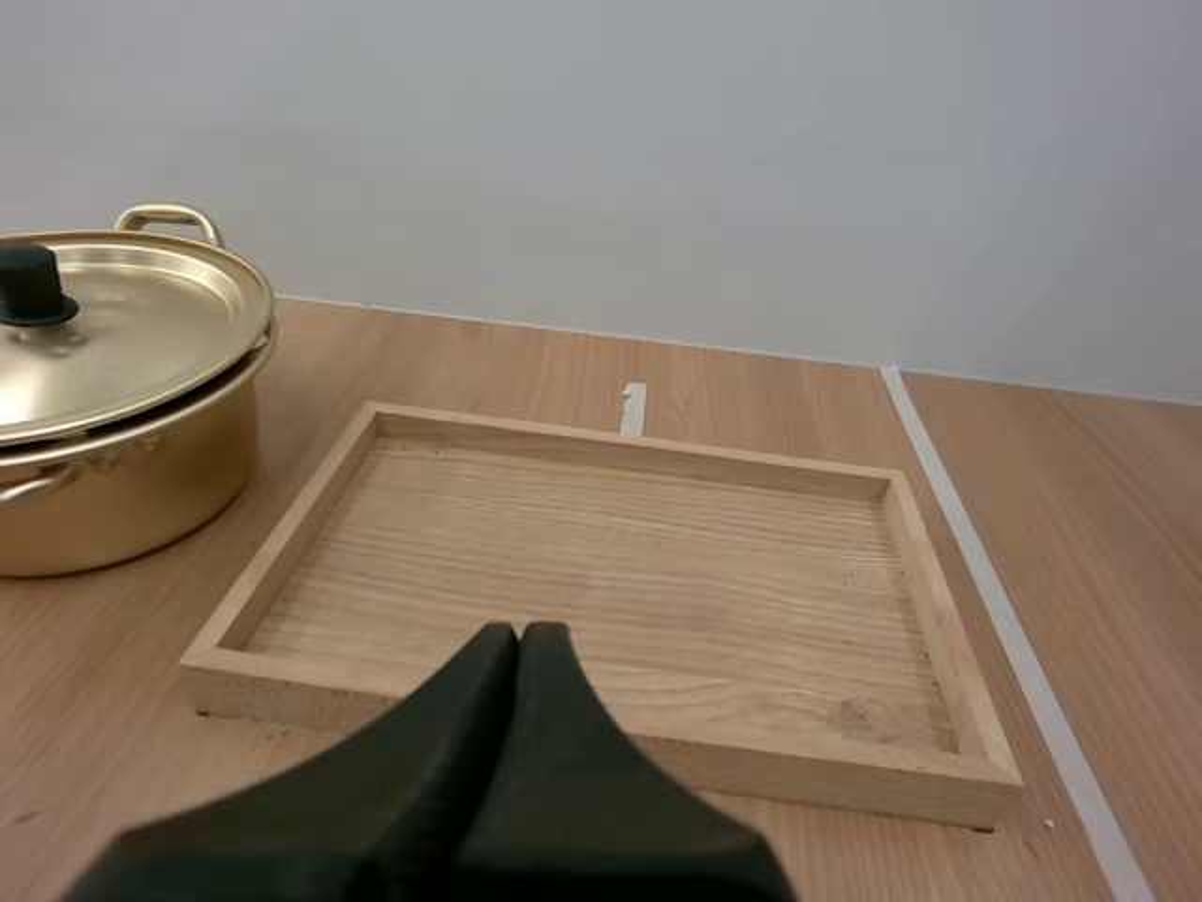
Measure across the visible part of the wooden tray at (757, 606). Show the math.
Actual span ~ 25.9 cm
Opposite edges: (256, 556), (972, 653)
Span in pixels = sqrt((972 - 256)**2 + (653 - 556)**2) = 723 px
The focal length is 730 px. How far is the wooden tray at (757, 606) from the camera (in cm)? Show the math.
Distance = focal length * actual span / span in pixels = 730 * 25.9 / 723 = 26.2 cm
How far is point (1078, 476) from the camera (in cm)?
39.5
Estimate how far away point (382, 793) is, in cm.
6.1
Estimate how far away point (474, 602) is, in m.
0.276
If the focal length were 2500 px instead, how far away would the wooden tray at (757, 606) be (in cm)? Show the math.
Distance = focal length * actual span / span in pixels = 2500 * 25.9 / 723 = 89.6 cm
